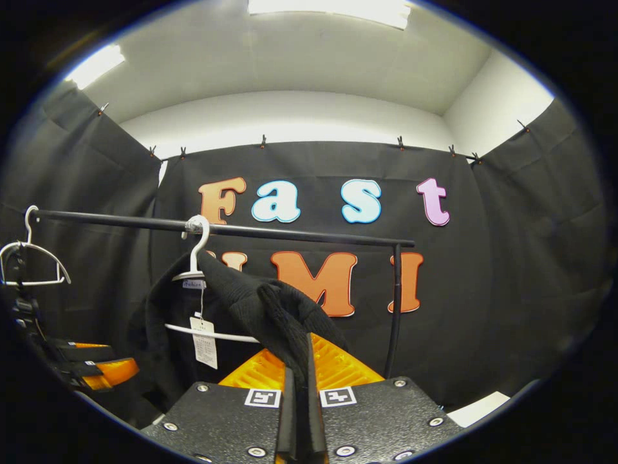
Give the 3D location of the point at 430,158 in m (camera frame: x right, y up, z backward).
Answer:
(0.808, 0.552, -1.105)

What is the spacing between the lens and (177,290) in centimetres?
28.7

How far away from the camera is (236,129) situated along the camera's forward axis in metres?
1.89

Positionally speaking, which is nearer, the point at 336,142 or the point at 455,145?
the point at 336,142

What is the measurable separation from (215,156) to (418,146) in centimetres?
142.3

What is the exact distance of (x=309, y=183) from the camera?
1.07 metres

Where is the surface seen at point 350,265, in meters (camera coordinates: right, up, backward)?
(0.185, -0.165, -0.884)

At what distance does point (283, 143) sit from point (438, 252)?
1.16 m

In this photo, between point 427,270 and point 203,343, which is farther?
point 427,270

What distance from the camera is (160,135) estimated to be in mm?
1950

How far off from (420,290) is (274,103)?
8.446ft

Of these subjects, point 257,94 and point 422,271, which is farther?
point 257,94

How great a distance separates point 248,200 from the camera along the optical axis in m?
1.06

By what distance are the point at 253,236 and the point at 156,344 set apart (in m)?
0.29

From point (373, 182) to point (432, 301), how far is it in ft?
2.49

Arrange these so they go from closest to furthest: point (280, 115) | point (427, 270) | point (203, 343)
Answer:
point (203, 343), point (427, 270), point (280, 115)

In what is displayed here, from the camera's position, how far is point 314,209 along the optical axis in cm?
100.5

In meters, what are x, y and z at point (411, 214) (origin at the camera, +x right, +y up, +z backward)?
(0.528, 0.101, -0.959)

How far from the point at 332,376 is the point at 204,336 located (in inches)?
9.66

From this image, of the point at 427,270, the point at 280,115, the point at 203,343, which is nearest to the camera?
the point at 203,343

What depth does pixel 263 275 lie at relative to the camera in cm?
90.1

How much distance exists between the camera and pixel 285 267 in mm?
898

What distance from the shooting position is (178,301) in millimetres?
280
